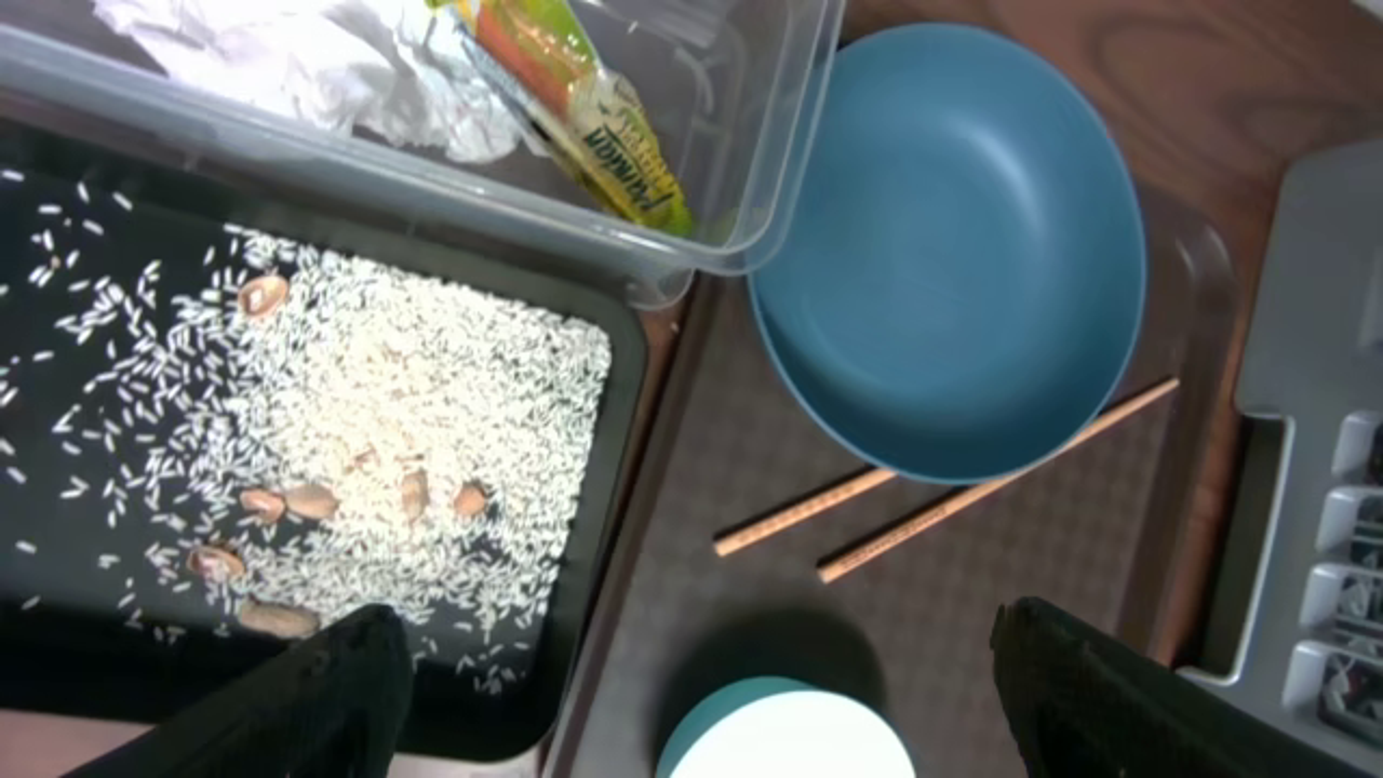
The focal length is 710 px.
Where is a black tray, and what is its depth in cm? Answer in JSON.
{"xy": [83, 668], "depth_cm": 25.7}
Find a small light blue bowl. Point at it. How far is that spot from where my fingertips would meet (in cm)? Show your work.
Where the fingertips would meet: at (689, 639), depth ≈ 9.5 cm
Small light blue bowl: at (947, 288), depth ≈ 35.7 cm
Forward = object depth - fingertip depth = 35.7 - 9.5 = 26.2 cm
Right of the fingertips ≈ 12.9 cm
Down from the fingertips ≈ -8.6 cm
Straight-line distance = sqrt(forward^2 + right^2 + down^2) = sqrt(26.2^2 + 12.9^2 + (-8.6)^2) = 30.4 cm
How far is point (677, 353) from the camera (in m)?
0.323
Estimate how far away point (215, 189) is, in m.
0.270
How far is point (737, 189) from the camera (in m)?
0.282
